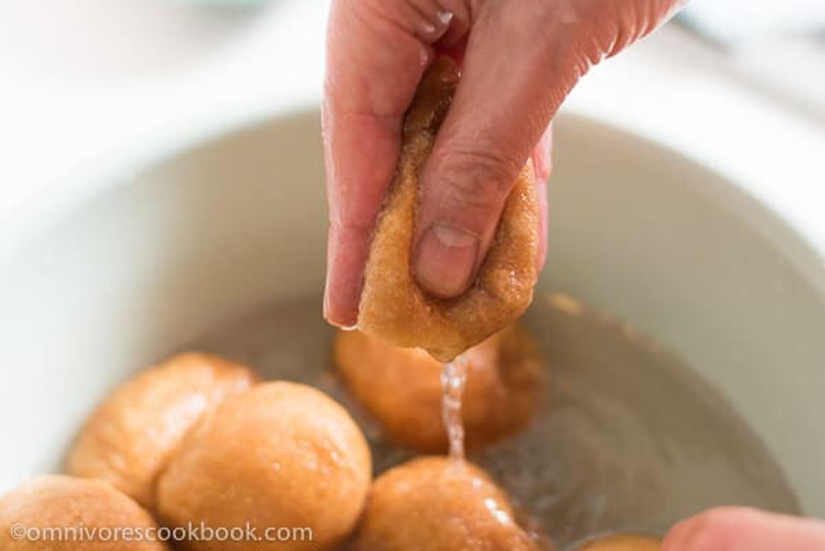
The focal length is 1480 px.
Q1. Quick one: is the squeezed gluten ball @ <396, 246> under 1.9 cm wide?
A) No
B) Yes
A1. A

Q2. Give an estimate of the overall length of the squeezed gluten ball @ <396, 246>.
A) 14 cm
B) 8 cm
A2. B

